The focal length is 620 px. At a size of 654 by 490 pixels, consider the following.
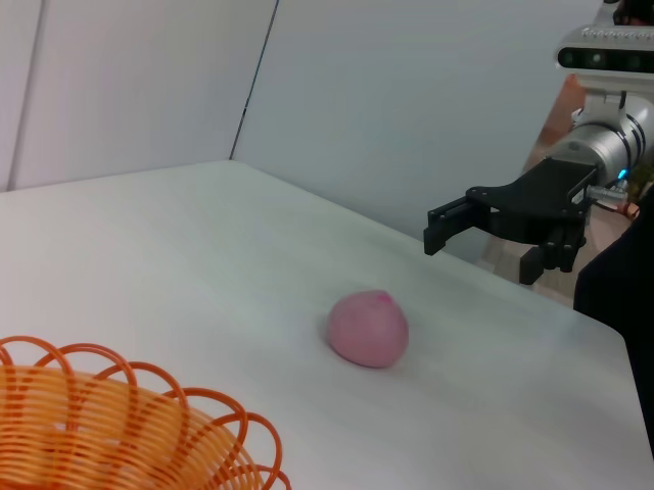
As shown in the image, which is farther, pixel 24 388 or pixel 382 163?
pixel 382 163

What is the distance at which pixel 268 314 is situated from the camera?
496 mm

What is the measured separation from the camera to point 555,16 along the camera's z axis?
2.496 ft

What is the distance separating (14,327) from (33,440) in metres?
0.115

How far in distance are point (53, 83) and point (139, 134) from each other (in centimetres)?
14.3

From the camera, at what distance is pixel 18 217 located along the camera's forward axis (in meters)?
0.506

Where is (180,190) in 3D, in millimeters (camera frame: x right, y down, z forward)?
(-157, -65, 700)

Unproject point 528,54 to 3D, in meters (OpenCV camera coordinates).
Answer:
(0.258, -0.241, 0.778)

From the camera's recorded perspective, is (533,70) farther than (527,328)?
Yes

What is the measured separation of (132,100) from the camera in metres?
0.648

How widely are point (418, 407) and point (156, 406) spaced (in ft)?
0.691

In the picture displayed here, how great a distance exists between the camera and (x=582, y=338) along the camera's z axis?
0.694m

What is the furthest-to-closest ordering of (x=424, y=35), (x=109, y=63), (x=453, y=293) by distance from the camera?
(x=424, y=35) > (x=453, y=293) > (x=109, y=63)

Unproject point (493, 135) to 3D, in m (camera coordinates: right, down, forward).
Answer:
(0.224, -0.147, 0.812)

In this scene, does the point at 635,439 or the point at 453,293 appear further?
the point at 453,293

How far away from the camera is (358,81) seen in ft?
2.735

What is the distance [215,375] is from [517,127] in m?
0.569

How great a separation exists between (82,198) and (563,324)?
21.01 inches

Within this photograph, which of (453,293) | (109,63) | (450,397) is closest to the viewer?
(450,397)

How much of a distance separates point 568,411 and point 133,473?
0.371 m

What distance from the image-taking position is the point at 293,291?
553 mm

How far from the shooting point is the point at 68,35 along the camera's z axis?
0.537 meters

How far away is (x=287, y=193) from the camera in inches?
32.77
